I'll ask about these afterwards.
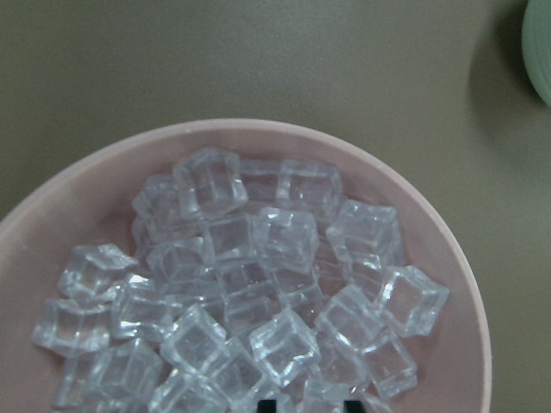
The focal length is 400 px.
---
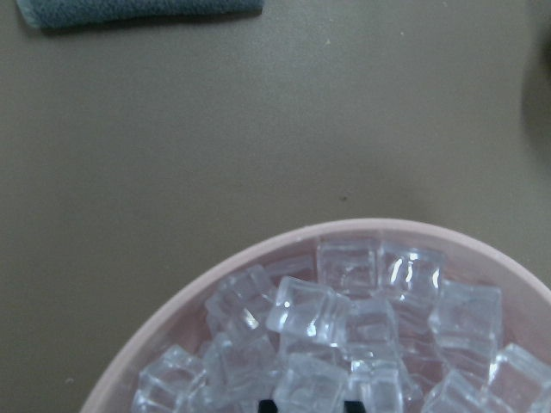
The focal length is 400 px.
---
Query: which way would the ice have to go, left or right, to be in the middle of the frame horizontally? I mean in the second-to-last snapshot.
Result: left
